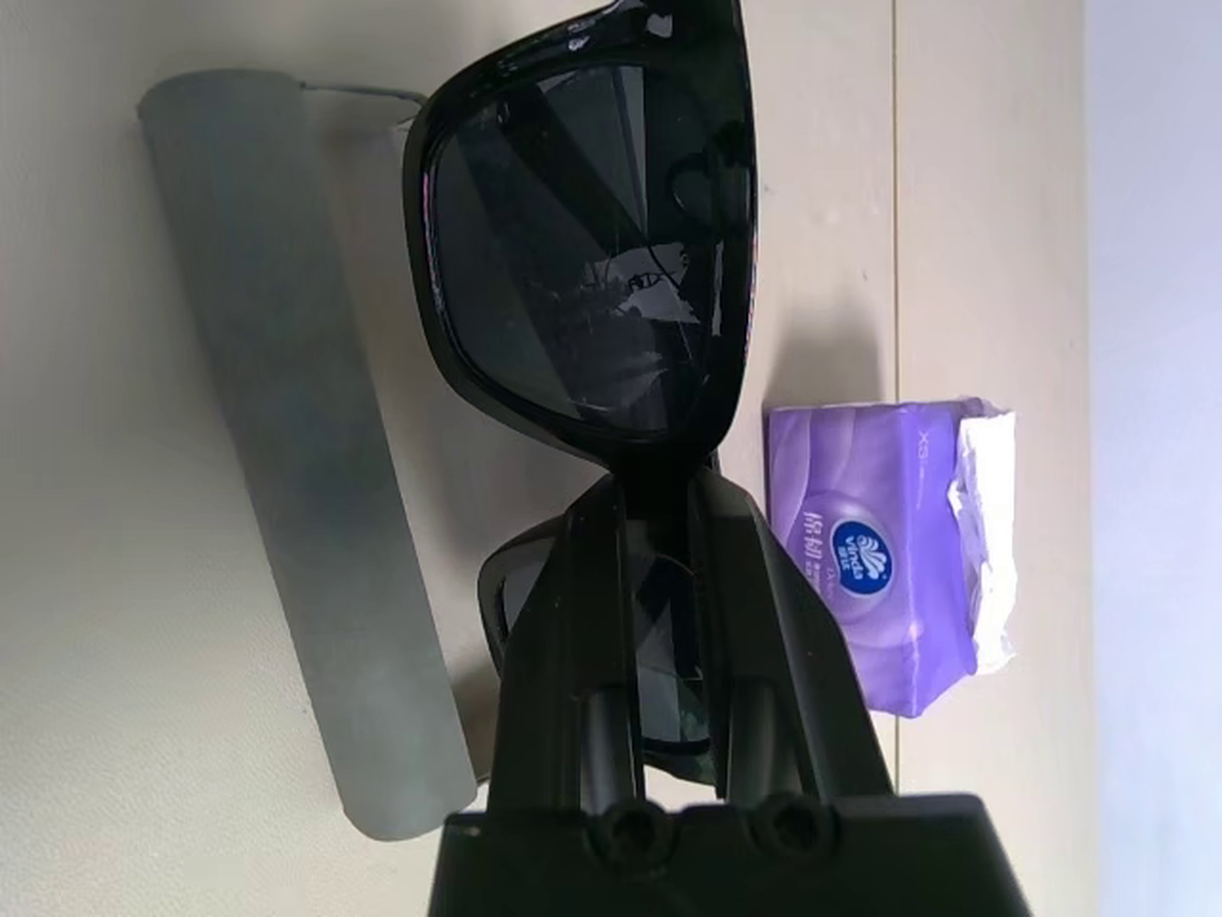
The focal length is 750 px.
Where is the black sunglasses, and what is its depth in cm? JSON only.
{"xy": [583, 228], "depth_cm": 10.8}
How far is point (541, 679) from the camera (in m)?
0.084
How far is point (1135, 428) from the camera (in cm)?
86.4
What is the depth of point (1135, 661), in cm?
87.5
